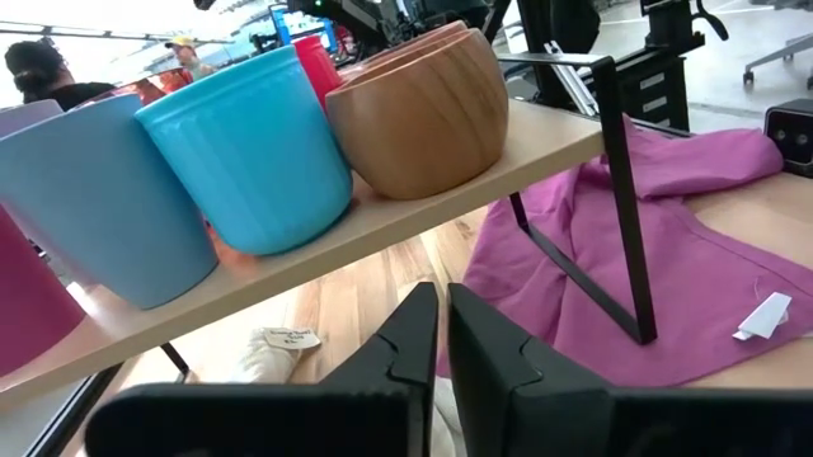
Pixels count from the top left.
Centering the claw on the blue mug seen at 238,128 means moving it 3.4 in left and 1.4 in up.
The approach depth from the fingertips to the blue mug seen at 238,128 is about 3.6 in.
